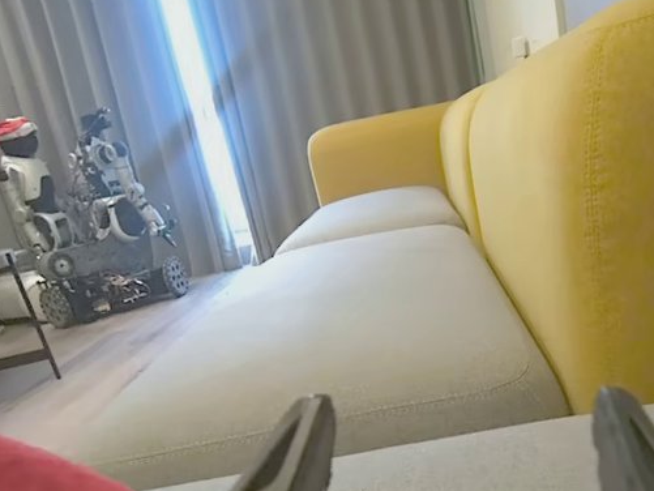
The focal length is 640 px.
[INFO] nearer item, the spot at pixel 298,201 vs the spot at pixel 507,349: The spot at pixel 507,349
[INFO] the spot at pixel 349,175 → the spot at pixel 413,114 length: 1.3 ft
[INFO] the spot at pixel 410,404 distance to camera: 2.1 ft
